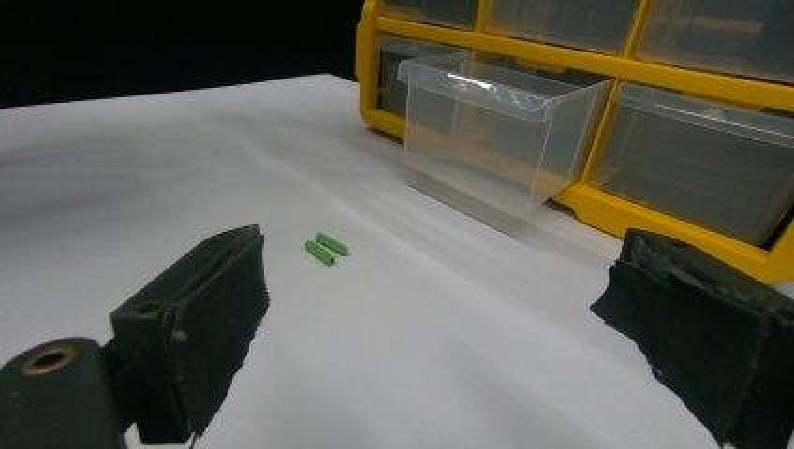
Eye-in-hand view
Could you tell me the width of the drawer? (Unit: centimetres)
13.0
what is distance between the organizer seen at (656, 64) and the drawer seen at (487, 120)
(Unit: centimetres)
11.6
